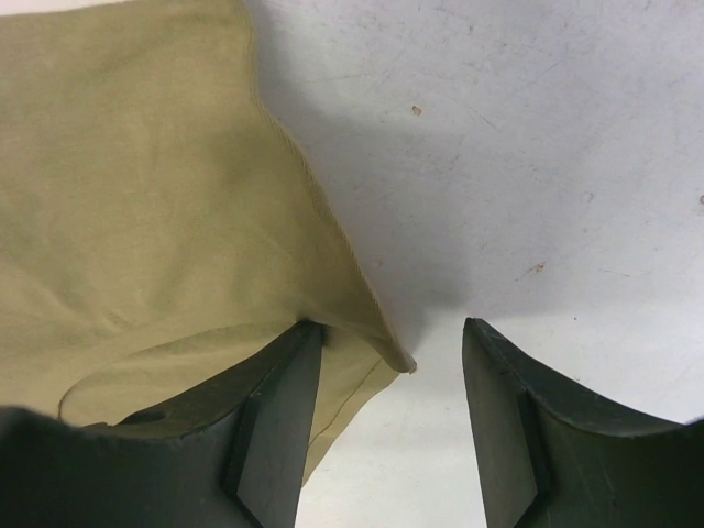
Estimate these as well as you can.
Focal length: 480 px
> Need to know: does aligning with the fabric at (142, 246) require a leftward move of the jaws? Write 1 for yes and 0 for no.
1
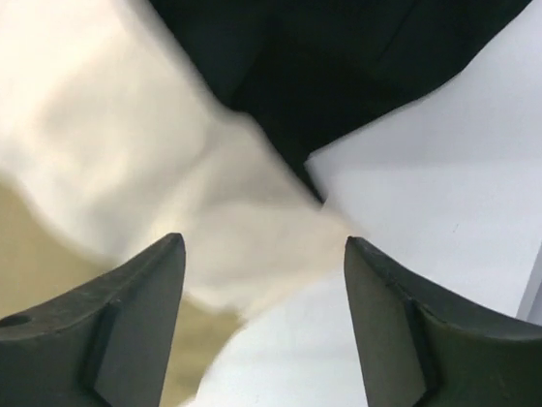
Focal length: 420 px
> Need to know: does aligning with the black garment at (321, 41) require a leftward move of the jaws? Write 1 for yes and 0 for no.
0
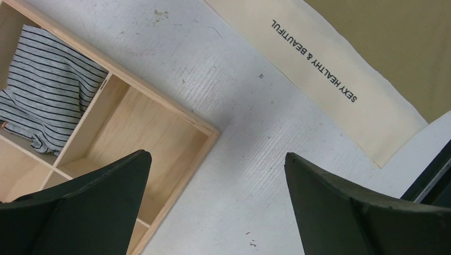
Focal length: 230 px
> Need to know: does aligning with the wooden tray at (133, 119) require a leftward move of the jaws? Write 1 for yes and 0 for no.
1
